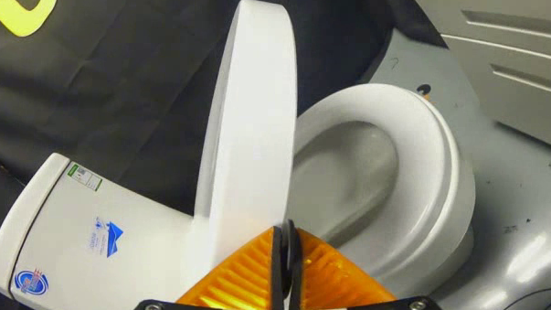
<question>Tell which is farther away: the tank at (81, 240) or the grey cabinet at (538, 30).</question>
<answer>the tank</answer>
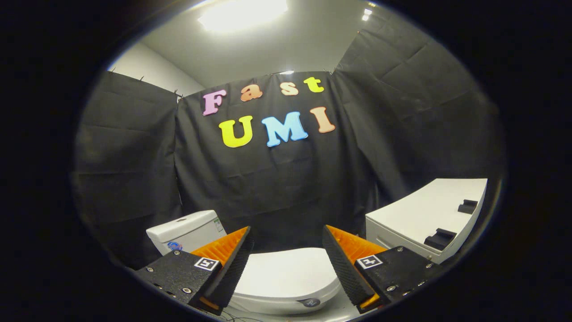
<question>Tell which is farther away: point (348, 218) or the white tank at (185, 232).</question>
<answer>point (348, 218)</answer>
